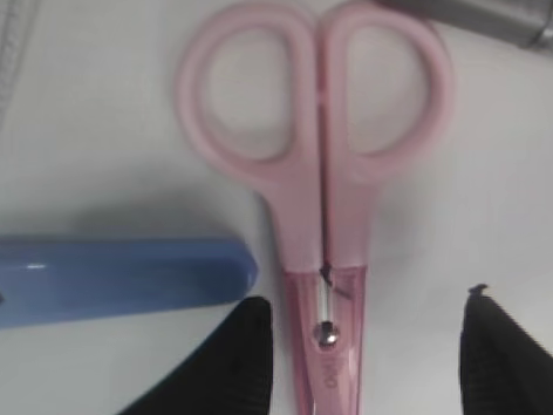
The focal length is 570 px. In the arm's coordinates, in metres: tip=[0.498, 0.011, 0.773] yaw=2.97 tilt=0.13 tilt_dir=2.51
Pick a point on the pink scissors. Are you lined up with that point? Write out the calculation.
Pink scissors: pixel (327, 195)
Where the gripper would land: (359, 300)
Error right in the picture ≈ -0.007 m
Error up in the picture ≈ 0.026 m
Picture right, in the arm's axes = (cos(yaw), sin(yaw)) = (cos(2.97), sin(2.97)) = (-0.985, 0.171)
Picture up, in the arm's axes = (-sin(yaw), cos(yaw)) = (-0.171, -0.985)
Move = error right × picture right + error up × picture up = -0.007 × (-0.985, 0.171) + 0.026 × (-0.171, -0.985) = (0.002, -0.027) m
Goal = tip + move = (0.498, 0.011) + (0.002, -0.027) = (0.500, -0.016) m
Length of the move = √(0.002² + (-0.027)²) = 0.027 m
Lined up (within 0.02 m)? 0.027 ≥ 0.02, so no
